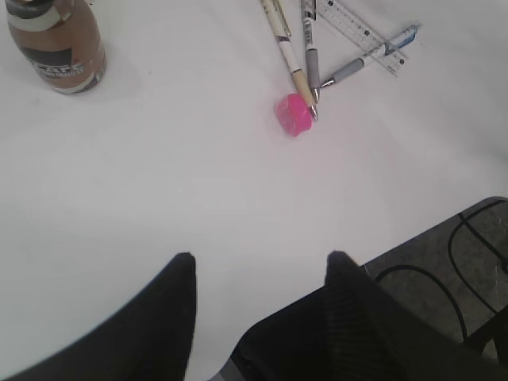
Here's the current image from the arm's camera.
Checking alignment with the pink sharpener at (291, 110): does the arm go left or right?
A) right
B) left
A) right
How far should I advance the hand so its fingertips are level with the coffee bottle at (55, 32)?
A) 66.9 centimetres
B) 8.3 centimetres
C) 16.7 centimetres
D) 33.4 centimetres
C) 16.7 centimetres
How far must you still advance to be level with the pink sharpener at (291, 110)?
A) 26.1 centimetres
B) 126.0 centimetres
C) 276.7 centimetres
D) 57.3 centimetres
A) 26.1 centimetres
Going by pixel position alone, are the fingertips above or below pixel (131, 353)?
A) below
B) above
B) above
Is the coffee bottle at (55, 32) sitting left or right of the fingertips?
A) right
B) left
B) left
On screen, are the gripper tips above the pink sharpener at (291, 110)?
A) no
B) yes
A) no
